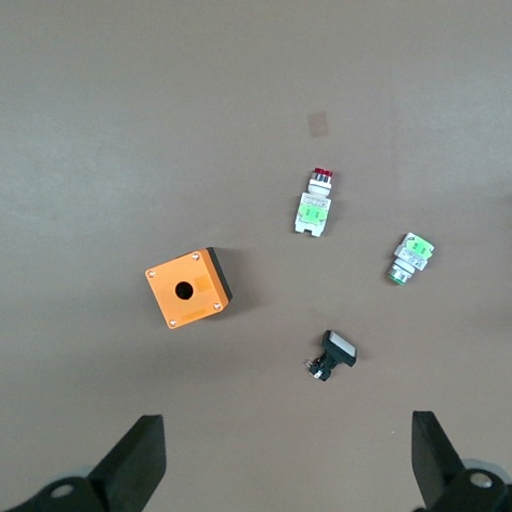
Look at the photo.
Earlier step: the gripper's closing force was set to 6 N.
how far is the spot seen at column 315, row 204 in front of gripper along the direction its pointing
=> About 36.7cm.
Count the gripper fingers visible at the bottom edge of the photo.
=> There are two gripper fingers visible.
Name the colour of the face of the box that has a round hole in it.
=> Orange
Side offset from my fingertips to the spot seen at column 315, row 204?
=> My estimate is 0.7cm to the right.
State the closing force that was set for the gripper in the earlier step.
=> The gripper's closing force was set to 6 N.
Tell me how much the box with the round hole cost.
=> The photo can't show what the box cost, so I can't tell.
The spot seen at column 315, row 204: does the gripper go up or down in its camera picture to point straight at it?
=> Go up.
